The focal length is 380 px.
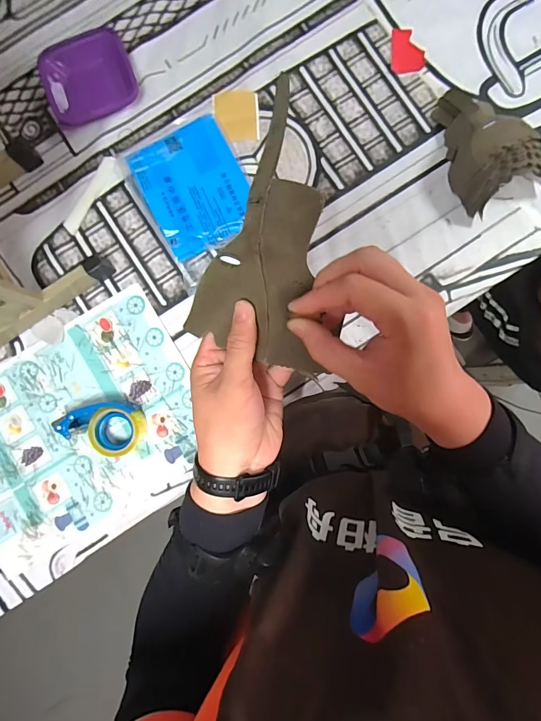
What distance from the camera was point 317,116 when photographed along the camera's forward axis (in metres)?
0.822

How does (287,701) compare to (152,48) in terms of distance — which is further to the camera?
(152,48)

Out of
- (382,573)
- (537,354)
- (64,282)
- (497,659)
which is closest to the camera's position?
(497,659)

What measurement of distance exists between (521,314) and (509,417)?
79.6 centimetres

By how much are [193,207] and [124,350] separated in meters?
0.340

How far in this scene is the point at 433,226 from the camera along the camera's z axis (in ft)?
2.640

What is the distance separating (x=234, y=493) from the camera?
283 millimetres

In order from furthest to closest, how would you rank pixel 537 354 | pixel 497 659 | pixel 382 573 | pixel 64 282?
pixel 537 354
pixel 64 282
pixel 382 573
pixel 497 659

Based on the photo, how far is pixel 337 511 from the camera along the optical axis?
363mm

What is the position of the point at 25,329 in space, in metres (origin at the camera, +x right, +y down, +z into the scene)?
(-0.541, -0.068, 0.832)

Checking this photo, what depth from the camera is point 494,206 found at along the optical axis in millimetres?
793

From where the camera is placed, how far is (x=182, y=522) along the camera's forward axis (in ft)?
1.058

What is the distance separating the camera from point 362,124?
816 millimetres

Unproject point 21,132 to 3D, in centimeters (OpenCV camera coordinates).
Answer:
(-57.0, -52.2, 86.2)

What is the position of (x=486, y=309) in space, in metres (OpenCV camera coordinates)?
(0.589, -0.139, 1.030)

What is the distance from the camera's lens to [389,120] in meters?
0.814

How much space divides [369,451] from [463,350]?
1257mm

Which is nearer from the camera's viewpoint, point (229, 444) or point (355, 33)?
point (229, 444)

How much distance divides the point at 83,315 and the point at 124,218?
0.232 meters

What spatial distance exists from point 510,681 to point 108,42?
117.3cm

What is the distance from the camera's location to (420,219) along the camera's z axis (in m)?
0.798

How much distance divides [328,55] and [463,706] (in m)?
1.057

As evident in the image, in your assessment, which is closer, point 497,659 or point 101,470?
point 497,659
